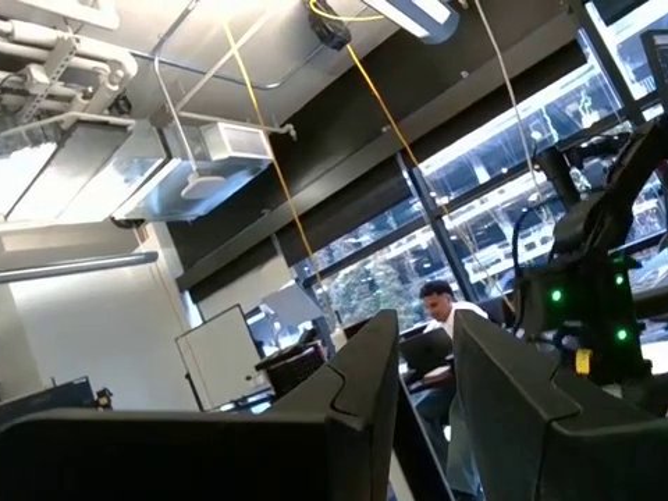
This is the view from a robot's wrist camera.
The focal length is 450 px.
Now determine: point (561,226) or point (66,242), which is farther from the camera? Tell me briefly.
Point (66,242) is further away.

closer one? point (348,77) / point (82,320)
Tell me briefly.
It looks like point (348,77) is nearer.

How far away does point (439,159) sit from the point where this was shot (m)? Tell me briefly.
The camera is 3.30 m from point (439,159).

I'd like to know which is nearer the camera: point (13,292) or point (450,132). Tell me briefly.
Point (450,132), by the look of it.

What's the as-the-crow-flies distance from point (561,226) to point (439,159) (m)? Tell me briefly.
The distance is about 2.89 m.

